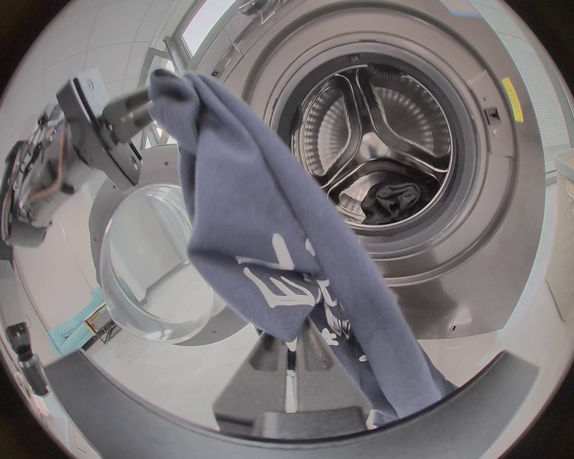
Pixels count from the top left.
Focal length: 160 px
From the viewpoint of this photo, pixel (388, 227) is 27.1 cm away.
Pixel (389, 102) sits 30.6 cm from the camera.
The range from the camera to pixel (413, 264) is 21.2 cm.
The distance from pixel (328, 154) to pixel (158, 178) is 48.5 cm.
Looking at pixel (158, 178) and pixel (387, 106), the one further back is pixel (387, 106).
